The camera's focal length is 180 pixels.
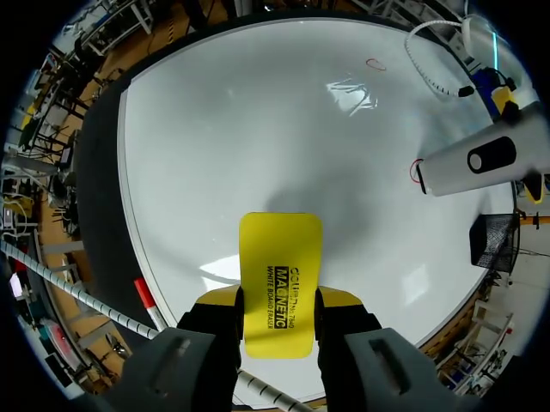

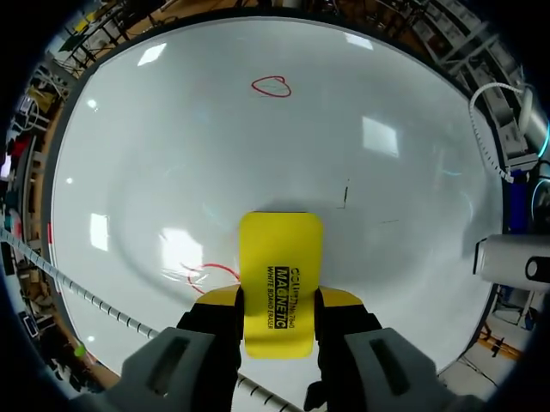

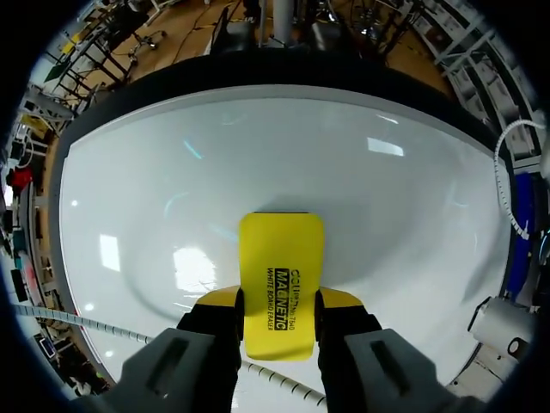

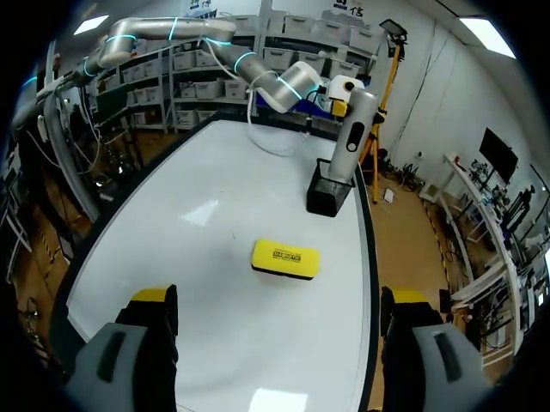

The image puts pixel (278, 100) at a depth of 45.3 cm.
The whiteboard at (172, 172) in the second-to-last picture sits 13.0 cm from the camera.
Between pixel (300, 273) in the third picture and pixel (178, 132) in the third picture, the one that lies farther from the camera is pixel (178, 132) in the third picture.
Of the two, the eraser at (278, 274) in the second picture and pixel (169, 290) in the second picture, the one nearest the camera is the eraser at (278, 274) in the second picture.
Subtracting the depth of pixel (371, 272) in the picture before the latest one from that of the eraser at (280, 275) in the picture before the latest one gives -3.3 cm.
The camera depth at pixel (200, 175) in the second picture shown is 12.8 cm.
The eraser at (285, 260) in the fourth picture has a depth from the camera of 28.4 cm.
